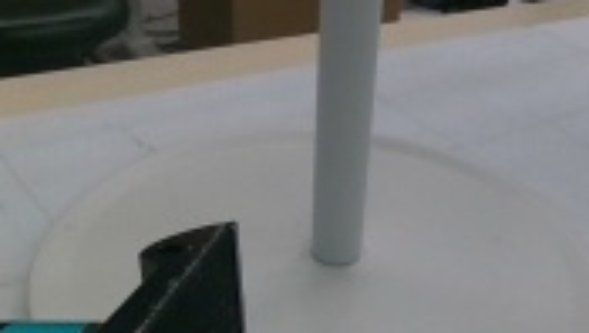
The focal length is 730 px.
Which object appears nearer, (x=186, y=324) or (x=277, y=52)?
(x=186, y=324)

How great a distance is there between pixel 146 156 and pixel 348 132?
14.7cm

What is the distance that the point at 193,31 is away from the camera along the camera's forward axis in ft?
6.509

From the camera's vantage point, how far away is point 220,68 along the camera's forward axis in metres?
0.473

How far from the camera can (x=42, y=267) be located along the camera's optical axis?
27.1 centimetres

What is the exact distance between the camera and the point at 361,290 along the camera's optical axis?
0.262 meters

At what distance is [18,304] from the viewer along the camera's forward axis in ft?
0.883

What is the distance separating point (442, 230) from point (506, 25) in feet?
1.085

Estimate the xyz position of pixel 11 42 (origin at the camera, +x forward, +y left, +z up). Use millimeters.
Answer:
(1113, 383, 169)

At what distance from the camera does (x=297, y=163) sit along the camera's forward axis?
0.342 m

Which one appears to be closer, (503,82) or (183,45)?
(503,82)

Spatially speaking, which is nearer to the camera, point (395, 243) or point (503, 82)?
point (395, 243)

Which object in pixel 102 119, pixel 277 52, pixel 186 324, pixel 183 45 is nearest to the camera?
pixel 186 324

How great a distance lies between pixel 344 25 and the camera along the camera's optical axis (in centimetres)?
22.8

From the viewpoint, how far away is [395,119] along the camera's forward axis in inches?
16.27

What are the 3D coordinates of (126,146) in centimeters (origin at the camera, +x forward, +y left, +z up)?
(37.3, 7.9, 0.9)

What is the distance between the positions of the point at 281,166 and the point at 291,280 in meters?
0.084

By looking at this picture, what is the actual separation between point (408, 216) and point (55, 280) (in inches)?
5.39

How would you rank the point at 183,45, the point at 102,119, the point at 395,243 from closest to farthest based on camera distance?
1. the point at 395,243
2. the point at 102,119
3. the point at 183,45

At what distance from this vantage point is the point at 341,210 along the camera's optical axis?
26.3 cm

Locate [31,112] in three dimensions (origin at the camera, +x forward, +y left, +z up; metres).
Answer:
(0.403, 0.131, 0.026)

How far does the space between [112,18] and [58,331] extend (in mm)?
1164

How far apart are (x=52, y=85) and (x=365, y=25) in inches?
10.30
